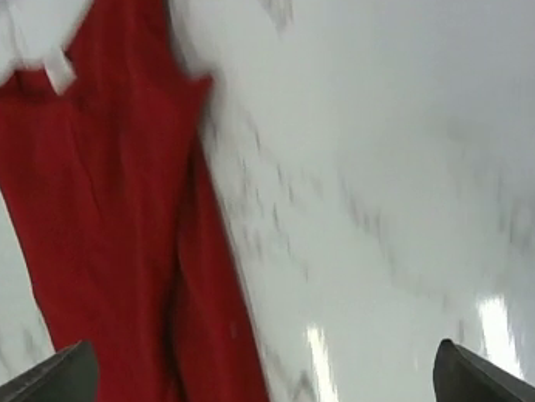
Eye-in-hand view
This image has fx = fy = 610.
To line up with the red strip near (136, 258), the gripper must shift left.
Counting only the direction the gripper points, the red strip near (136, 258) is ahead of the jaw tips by 17 cm.
